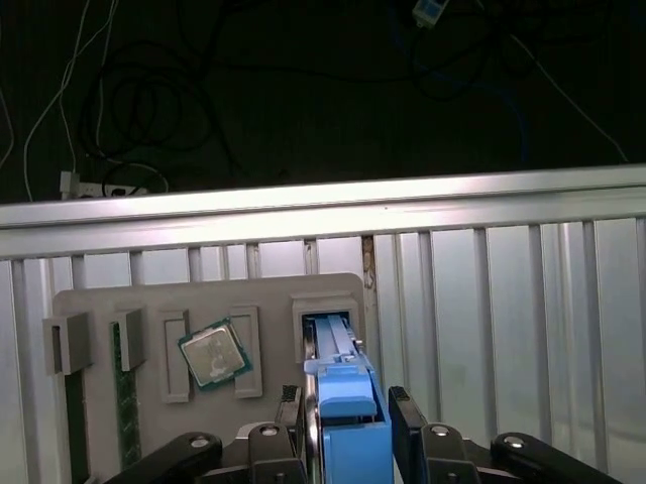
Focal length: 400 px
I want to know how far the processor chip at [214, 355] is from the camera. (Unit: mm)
253 millimeters from the camera.
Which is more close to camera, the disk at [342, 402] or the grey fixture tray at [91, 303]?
The disk sits closer.
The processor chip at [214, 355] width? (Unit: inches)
Looks like 1.4 inches.
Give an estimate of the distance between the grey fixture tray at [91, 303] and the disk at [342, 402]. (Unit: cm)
roughly 21.2 centimeters
